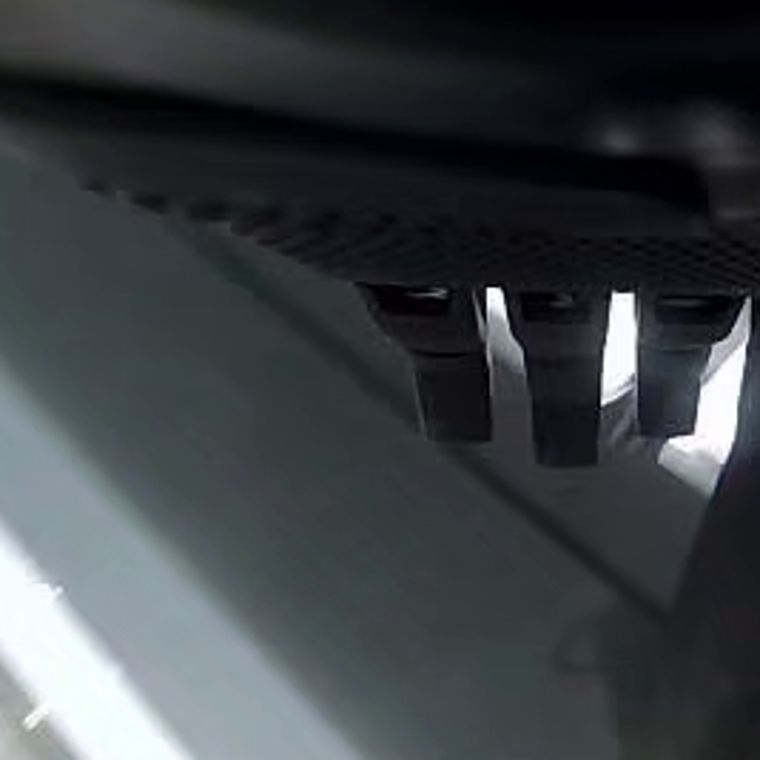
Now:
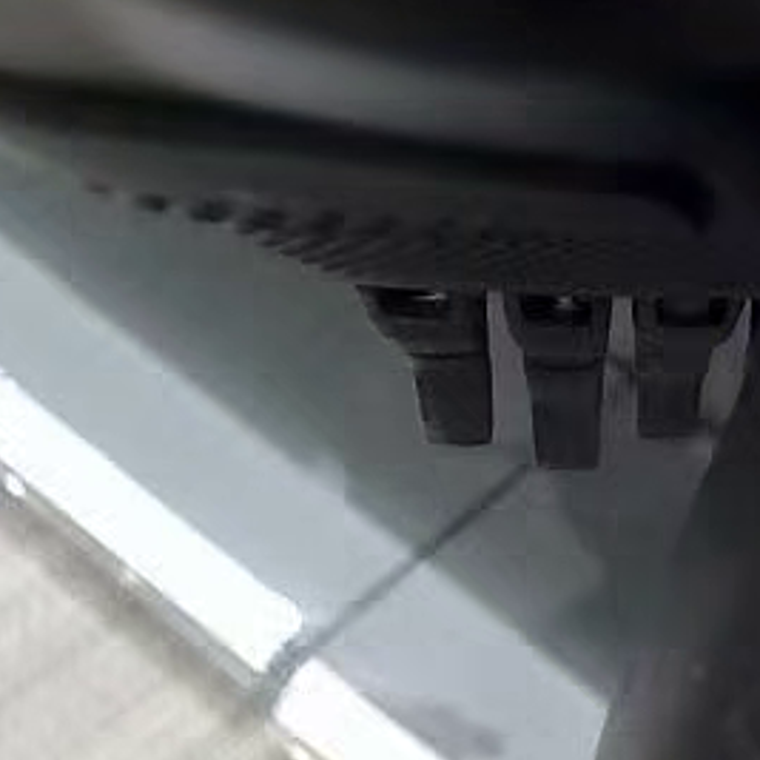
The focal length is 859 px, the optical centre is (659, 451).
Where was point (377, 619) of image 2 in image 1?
out of view
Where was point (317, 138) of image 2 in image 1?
on the gripper
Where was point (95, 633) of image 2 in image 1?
out of view
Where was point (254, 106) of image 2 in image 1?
on the gripper
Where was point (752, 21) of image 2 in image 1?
on the gripper
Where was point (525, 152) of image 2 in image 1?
on the gripper
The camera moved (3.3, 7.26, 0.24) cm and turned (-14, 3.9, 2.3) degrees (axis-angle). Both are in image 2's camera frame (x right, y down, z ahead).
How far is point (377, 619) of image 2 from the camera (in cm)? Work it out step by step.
Match in image 1: out of view, so can't triangulate
Depth by eye ≈ 48.7 cm
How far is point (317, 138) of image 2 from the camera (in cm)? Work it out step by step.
Match in image 1: it moves with the camera, so can't triangulate
Depth by eye ≈ 5.7 cm
